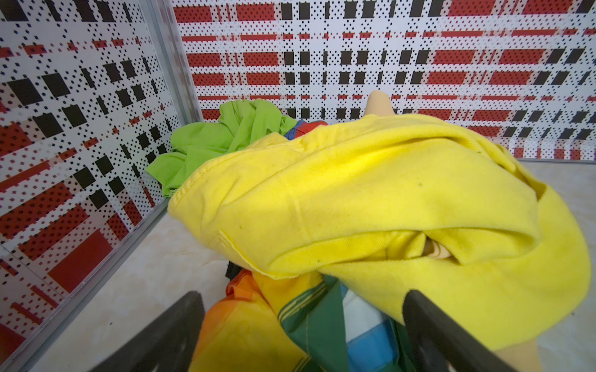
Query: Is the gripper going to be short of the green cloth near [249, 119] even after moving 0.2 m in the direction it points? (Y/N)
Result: Y.
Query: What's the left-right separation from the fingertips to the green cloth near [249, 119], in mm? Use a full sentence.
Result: In the left-right direction, the green cloth near [249, 119] is displaced from the claw by 85 mm to the left.
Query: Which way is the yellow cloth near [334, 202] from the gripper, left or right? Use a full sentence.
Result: Relative to the gripper, the yellow cloth near [334, 202] is on the right.
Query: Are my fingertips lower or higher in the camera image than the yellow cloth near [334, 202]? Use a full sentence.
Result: The fingertips are lower in the camera image.
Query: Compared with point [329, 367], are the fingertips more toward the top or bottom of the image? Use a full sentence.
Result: The fingertips are closer to the top edge than point [329, 367].
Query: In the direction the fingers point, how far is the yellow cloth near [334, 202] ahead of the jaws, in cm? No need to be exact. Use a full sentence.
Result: The forward distance from the fingertips along the gripper's axis to the yellow cloth near [334, 202] is 6 cm.
